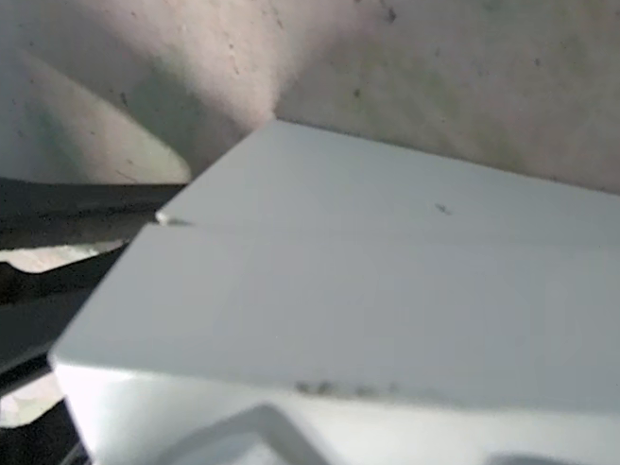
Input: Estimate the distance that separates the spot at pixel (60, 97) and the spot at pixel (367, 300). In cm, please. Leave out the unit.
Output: 10.9
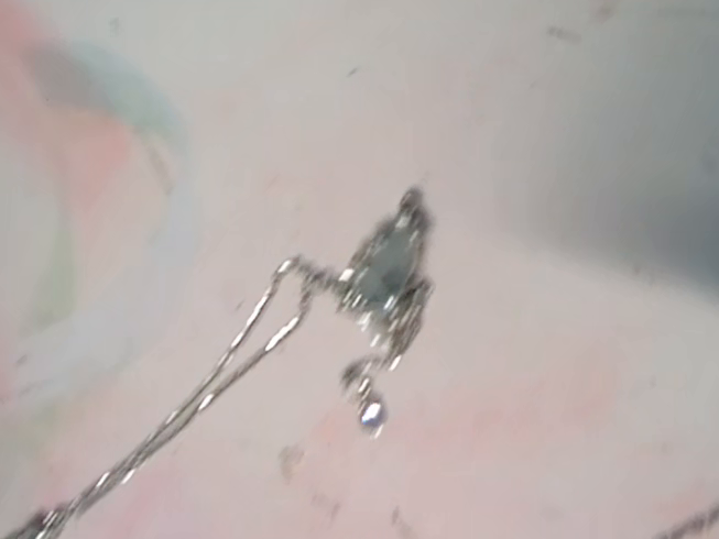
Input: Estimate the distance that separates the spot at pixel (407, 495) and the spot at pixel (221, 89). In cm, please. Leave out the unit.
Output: 9.3
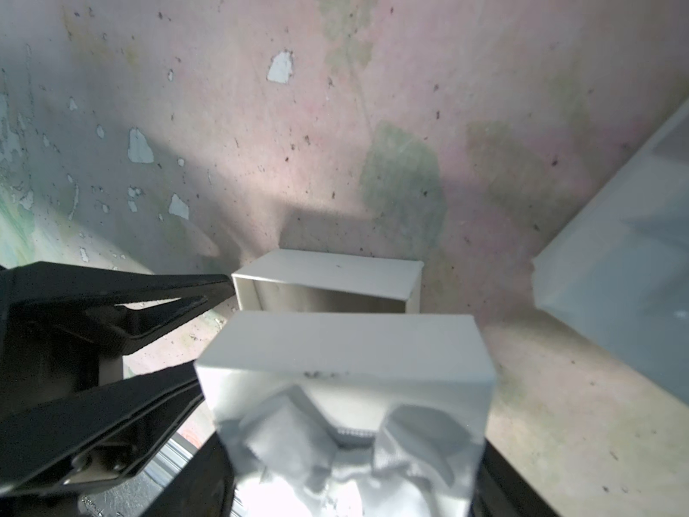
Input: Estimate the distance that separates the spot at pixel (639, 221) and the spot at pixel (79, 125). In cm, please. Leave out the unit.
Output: 25.6
